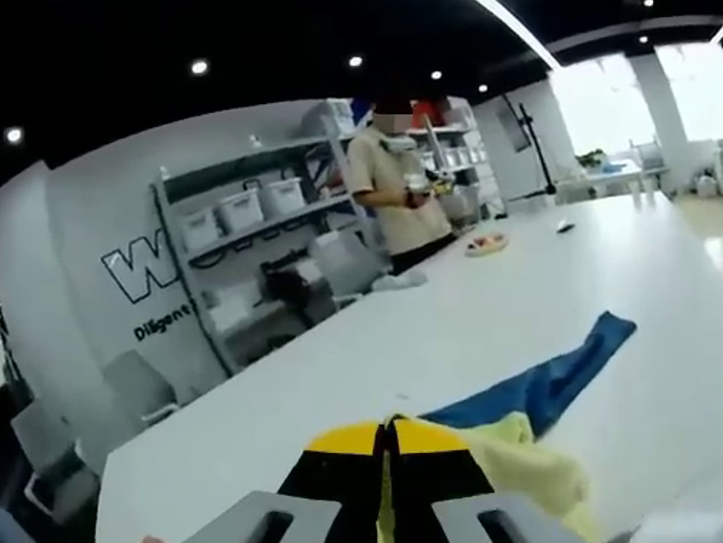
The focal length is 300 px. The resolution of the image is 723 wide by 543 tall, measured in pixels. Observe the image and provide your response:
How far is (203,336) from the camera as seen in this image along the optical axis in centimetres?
221.2

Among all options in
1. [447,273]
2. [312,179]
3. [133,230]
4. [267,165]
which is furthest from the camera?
[312,179]

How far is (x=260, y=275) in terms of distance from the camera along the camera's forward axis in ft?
8.544

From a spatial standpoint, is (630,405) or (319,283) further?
(319,283)

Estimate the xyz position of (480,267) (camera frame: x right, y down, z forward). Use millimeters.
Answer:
(413, -15, 999)

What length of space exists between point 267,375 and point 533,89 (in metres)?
6.178

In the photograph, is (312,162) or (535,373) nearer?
(535,373)

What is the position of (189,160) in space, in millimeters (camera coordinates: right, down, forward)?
(-1544, -993, 2265)

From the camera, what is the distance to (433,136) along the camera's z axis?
3.263m

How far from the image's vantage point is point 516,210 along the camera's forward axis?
6.019 ft

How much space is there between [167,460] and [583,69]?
6663mm

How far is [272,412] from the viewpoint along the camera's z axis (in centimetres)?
57.9

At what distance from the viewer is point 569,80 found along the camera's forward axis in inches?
146.26

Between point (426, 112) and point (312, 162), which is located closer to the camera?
point (312, 162)

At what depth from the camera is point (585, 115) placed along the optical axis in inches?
147.75

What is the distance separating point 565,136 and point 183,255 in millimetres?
5832

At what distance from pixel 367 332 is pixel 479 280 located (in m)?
0.374

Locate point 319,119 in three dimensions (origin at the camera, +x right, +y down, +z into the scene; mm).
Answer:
(-439, -1511, 2737)

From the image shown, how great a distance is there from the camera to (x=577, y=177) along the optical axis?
2.619 m

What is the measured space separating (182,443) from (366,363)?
49.9 cm

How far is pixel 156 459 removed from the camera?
1.613 ft

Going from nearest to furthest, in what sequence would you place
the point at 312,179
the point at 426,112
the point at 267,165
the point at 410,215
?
the point at 410,215 → the point at 267,165 → the point at 312,179 → the point at 426,112

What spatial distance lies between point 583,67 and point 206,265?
6.442m
